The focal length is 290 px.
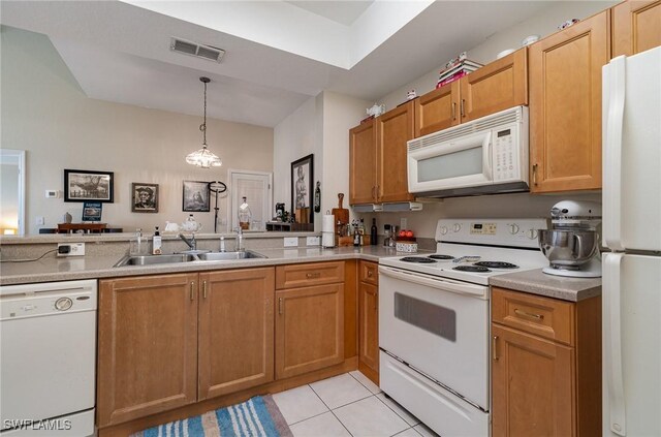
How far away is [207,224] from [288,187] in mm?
1543

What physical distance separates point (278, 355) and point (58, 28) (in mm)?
2616

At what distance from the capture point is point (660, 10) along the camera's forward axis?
1104mm

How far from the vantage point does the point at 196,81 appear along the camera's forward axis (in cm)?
346

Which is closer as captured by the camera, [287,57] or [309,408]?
[309,408]

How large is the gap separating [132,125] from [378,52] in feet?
12.6

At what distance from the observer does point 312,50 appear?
233cm

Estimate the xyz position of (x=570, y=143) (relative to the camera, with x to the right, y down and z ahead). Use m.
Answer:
(1.12, -0.35, 1.35)

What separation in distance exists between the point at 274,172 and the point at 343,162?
2.41m

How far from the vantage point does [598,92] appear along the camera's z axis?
1257 millimetres

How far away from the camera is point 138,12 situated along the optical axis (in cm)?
179

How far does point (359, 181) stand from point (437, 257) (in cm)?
113

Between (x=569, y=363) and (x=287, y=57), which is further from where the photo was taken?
(x=287, y=57)

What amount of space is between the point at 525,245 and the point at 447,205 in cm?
71

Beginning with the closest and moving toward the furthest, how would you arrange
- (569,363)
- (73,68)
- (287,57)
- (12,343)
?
(569,363), (12,343), (287,57), (73,68)

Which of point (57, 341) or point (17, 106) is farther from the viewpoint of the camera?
point (17, 106)

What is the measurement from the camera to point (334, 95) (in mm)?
2947

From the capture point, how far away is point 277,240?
8.62 feet

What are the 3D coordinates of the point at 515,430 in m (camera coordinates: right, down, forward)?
(0.78, 0.89, 1.22)

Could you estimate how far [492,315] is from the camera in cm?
130

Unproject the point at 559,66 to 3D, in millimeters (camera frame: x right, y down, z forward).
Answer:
(1100, -730, 1395)

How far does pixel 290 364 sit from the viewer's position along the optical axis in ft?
6.44

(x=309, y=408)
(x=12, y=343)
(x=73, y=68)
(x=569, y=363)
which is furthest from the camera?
(x=73, y=68)
